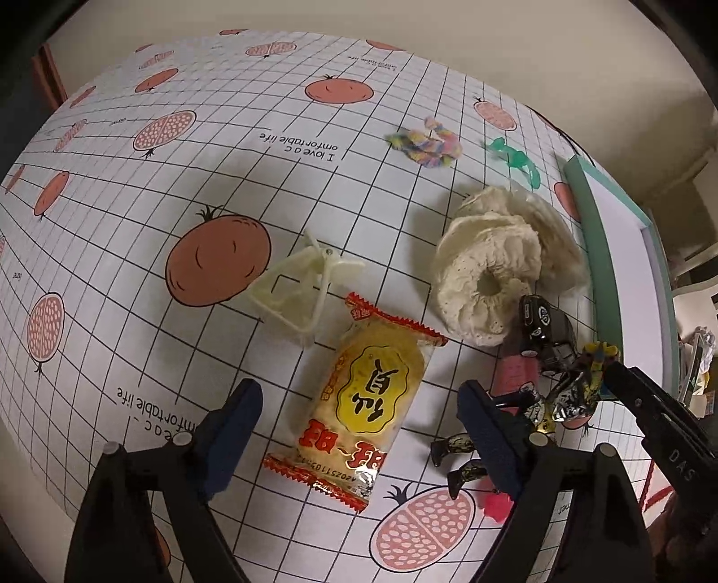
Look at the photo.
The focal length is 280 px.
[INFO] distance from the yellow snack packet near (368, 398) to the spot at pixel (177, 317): 118 millimeters
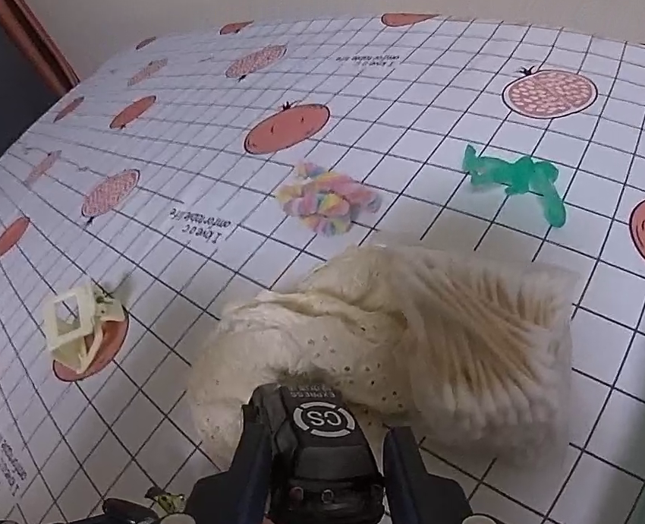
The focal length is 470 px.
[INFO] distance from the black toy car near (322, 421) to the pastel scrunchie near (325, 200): 134 millimeters
